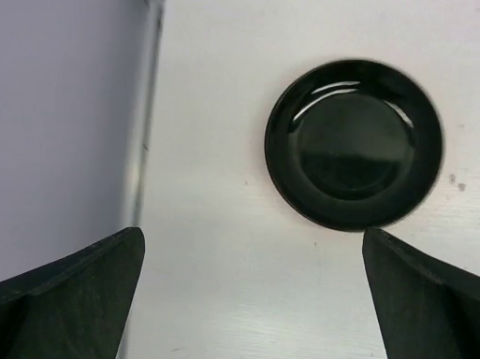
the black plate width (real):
0.151 m.
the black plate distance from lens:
0.324 m.
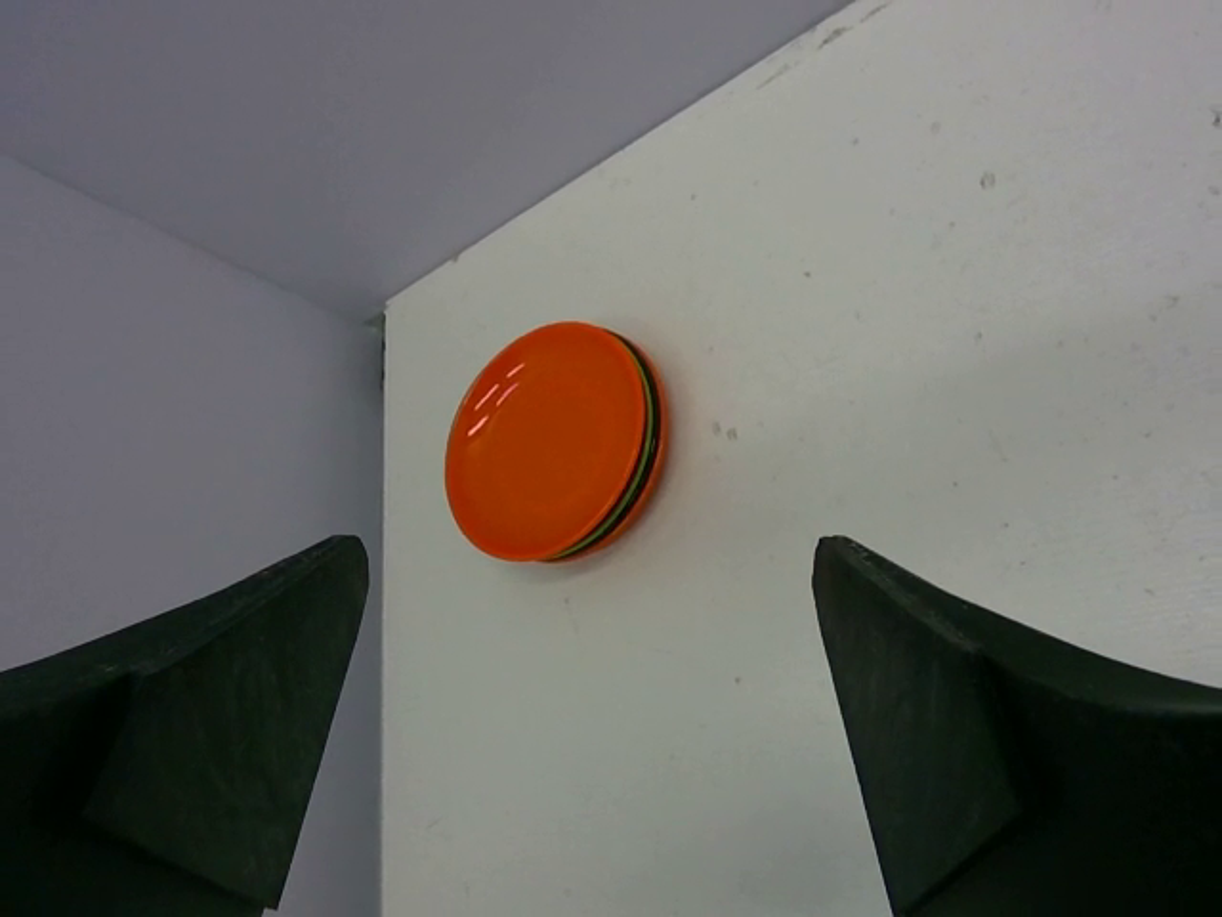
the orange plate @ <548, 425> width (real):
0.150 m.
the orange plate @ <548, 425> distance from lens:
0.471 m.
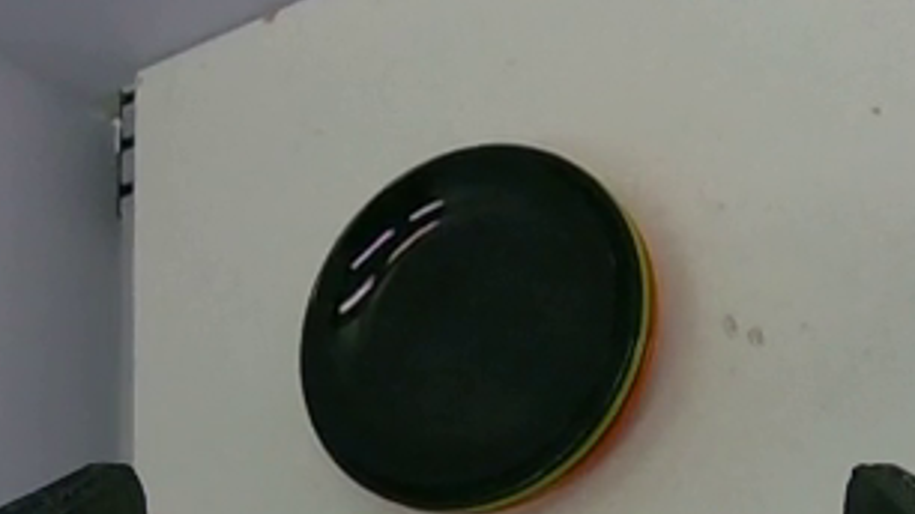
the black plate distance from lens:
0.472 m.
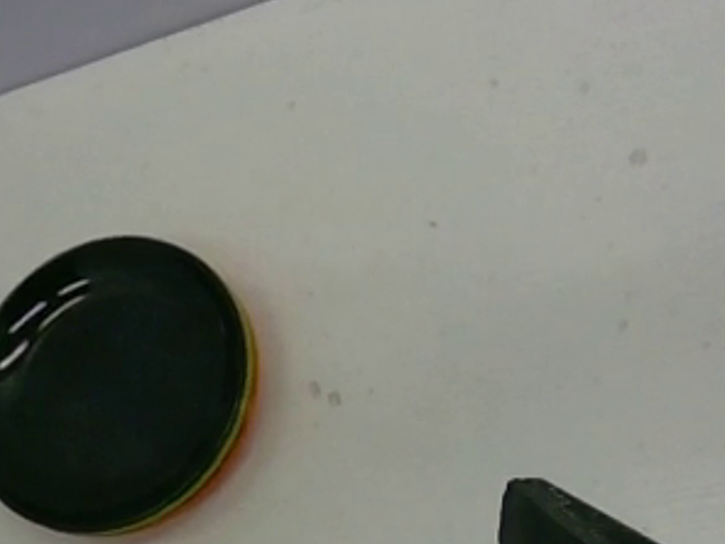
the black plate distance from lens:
0.479 m.
